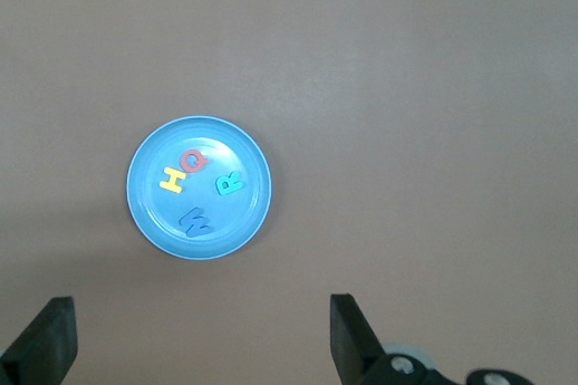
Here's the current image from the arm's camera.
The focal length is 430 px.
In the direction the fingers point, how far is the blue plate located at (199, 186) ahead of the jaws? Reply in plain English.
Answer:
Around 44.1 cm forward.
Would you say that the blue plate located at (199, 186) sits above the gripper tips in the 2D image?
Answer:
Yes.
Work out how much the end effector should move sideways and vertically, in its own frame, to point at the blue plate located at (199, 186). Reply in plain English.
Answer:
To line the gripper up with the blue plate located at (199, 186) in its own frame, it should move 3.2 cm to the left and 5.3 cm down.
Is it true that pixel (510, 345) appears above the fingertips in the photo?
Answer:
No.
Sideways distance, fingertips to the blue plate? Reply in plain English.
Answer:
3.2 cm to the left to line up with the blue plate.
